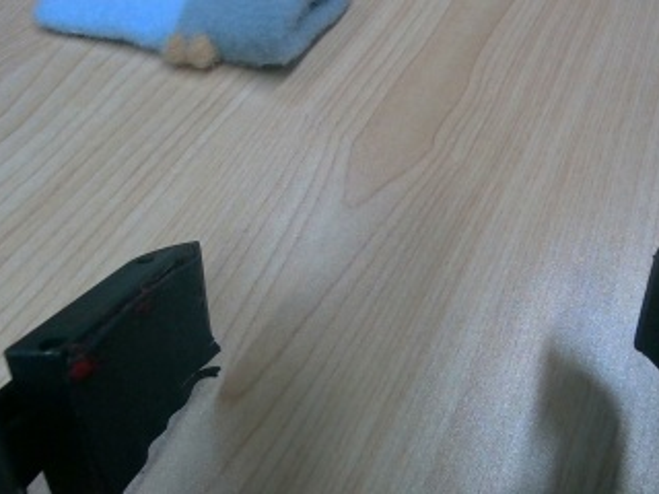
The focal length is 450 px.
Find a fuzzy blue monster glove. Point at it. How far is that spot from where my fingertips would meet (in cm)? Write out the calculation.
Where the fingertips would meet: at (419, 277), depth ≈ 11.4 cm
Fuzzy blue monster glove: at (202, 31), depth ≈ 14.9 cm
Forward = object depth - fingertip depth = 14.9 - 11.4 = 3.5 cm
Right of the fingertips ≈ -6.9 cm
Down from the fingertips ≈ -8.0 cm
Straight-line distance = √(forward² + right² + down²) = √(3.5² + (-6.9)² + (-8.0)²) = 11.1 cm
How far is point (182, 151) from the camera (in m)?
0.138
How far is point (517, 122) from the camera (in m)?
0.146
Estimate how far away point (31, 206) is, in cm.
12.7
